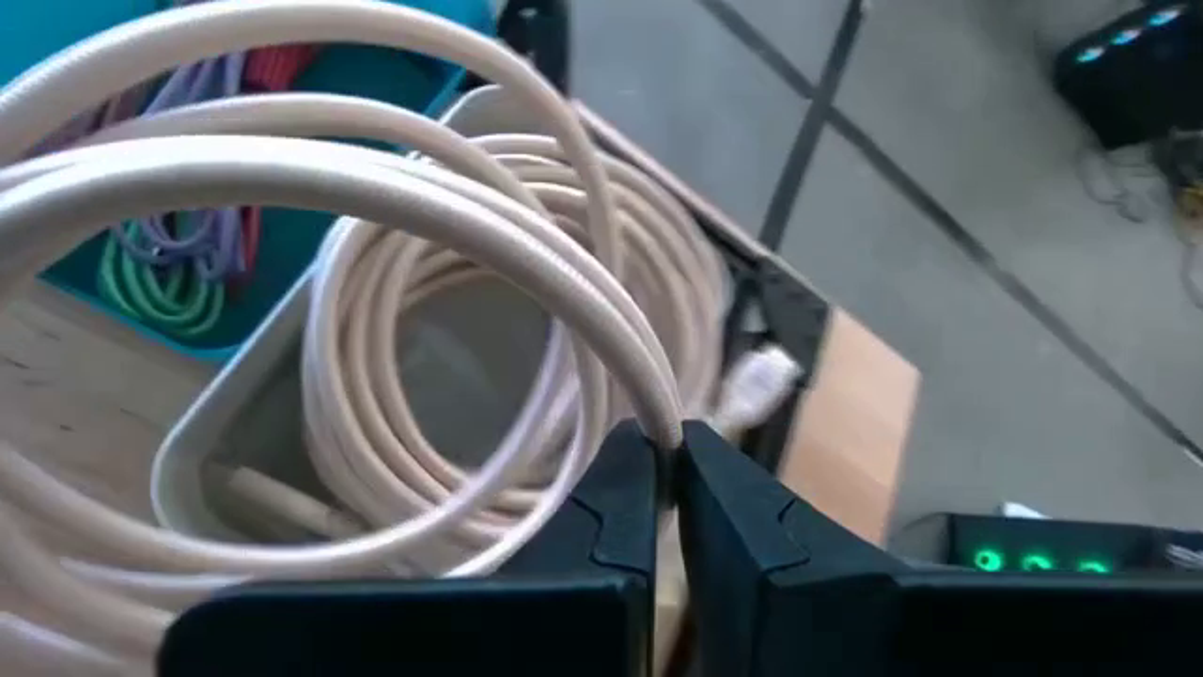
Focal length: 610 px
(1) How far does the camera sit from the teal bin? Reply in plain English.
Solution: It's roughly 26.3 cm from the lens.
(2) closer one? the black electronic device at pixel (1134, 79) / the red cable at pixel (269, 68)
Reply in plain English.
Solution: Going with the red cable.
